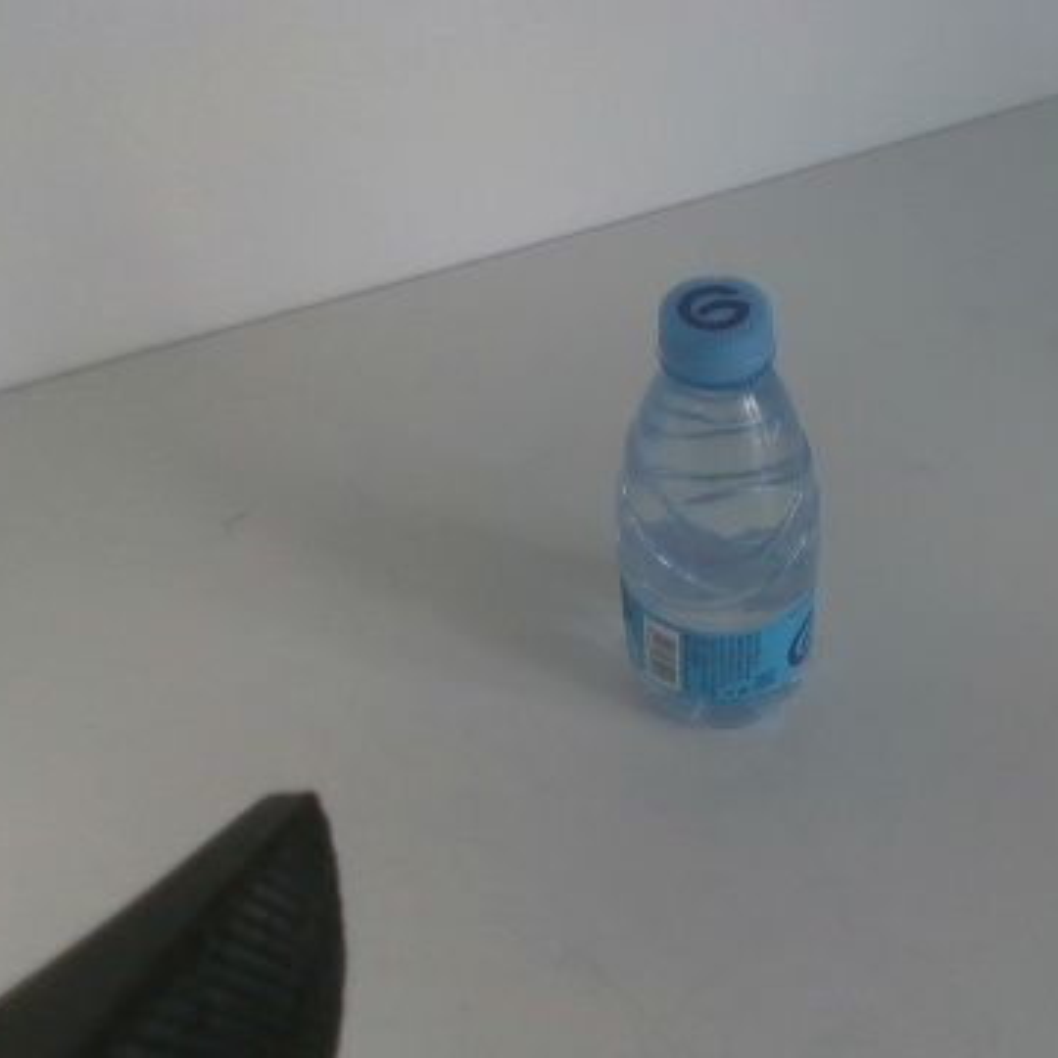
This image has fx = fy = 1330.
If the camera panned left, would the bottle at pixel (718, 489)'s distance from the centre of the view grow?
yes
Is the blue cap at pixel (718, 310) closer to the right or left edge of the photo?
right
